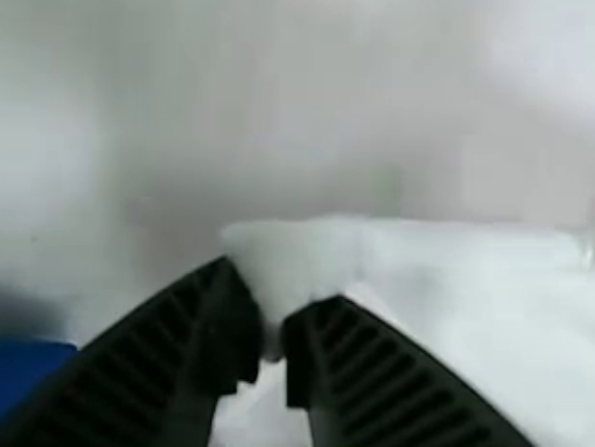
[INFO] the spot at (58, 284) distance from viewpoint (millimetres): 168
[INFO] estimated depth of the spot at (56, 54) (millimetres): 151
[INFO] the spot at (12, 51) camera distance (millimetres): 151
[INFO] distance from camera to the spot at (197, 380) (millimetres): 115
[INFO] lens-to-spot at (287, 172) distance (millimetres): 159
